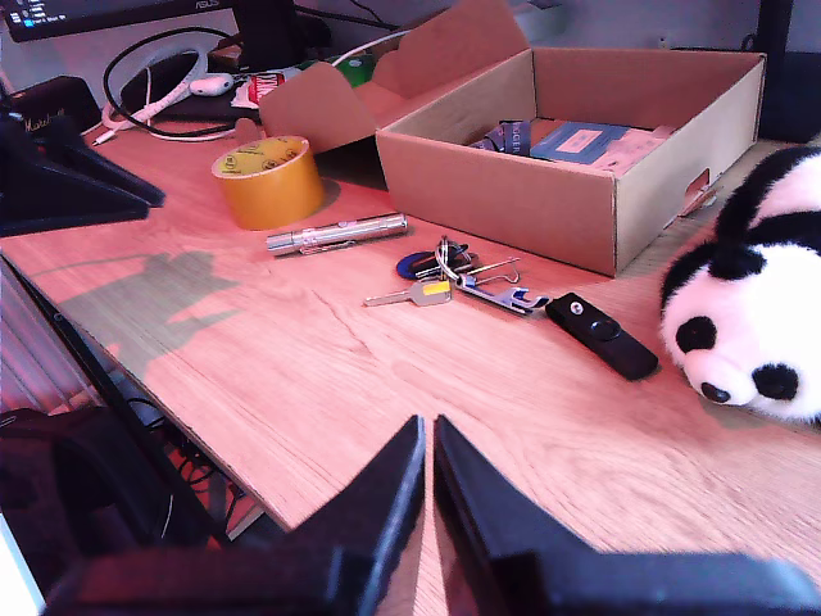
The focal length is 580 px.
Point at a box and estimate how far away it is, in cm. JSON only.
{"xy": [559, 84], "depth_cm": 53.9}
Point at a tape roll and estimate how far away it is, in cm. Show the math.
Position in the image: (270, 180)
Edges: (226, 197), (316, 167)
Size in the image = √((316 - 226)² + (197 - 167)²) = 95 px
Physical size ≈ 8.0 cm
Distance from the camera = focal length · physical size / size in the image = 580 · 8.0 / 95 = 48.8 cm
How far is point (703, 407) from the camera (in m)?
0.273
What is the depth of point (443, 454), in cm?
10.9
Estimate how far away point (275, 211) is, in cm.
49.7
